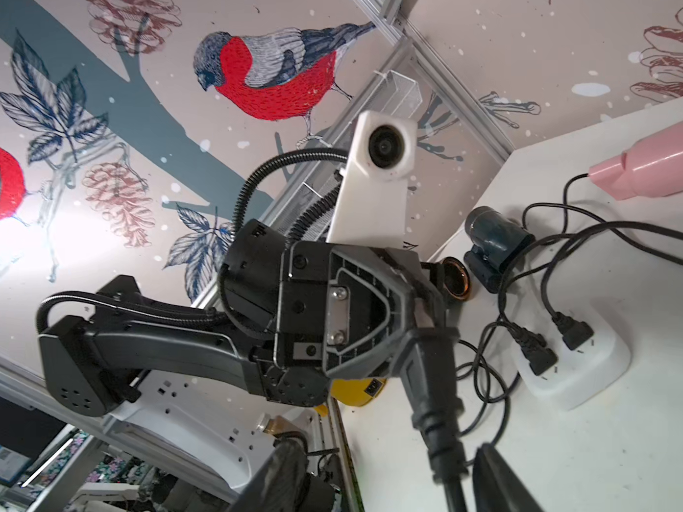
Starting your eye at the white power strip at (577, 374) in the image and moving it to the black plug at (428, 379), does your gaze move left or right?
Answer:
left
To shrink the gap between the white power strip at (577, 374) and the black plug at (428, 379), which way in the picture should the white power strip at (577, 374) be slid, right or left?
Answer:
left
